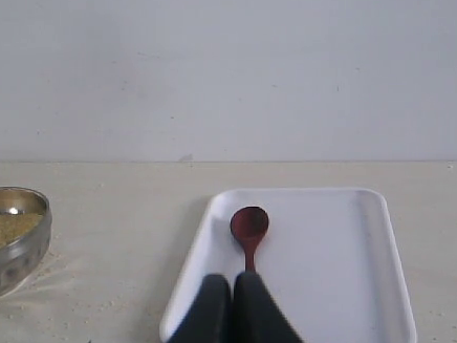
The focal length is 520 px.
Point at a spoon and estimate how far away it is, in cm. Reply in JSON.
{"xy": [249, 224], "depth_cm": 53.7}
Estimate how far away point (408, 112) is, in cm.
63.5
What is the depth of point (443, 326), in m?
0.40
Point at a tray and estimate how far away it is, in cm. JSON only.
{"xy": [328, 266], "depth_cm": 48.2}
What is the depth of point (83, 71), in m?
0.69
